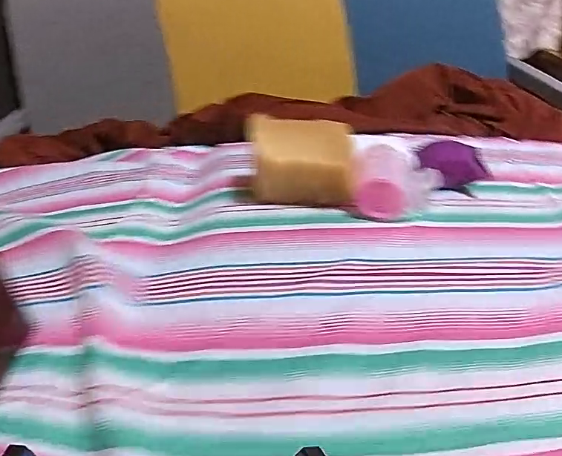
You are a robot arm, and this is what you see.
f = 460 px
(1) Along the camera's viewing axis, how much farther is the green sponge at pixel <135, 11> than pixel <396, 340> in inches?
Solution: not found
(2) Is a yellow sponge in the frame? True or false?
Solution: true
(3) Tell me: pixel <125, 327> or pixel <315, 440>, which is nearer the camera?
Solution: pixel <315, 440>
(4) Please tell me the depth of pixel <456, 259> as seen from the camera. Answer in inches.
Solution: 10.9
